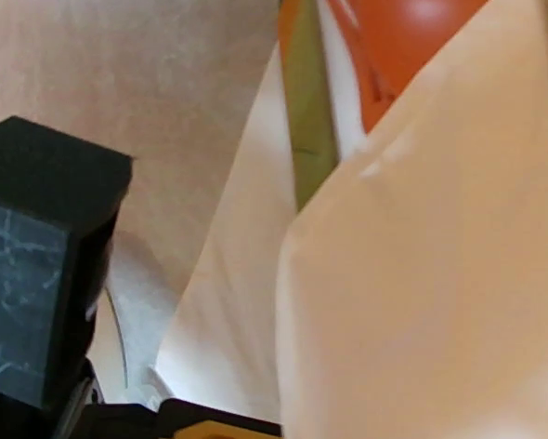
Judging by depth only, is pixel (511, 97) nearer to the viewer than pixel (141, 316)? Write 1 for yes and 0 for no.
1
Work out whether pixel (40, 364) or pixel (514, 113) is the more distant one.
Pixel (514, 113)
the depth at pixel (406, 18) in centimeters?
Around 12.9 cm
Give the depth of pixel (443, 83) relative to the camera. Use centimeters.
Around 12.6 cm
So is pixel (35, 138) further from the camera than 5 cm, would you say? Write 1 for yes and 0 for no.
1
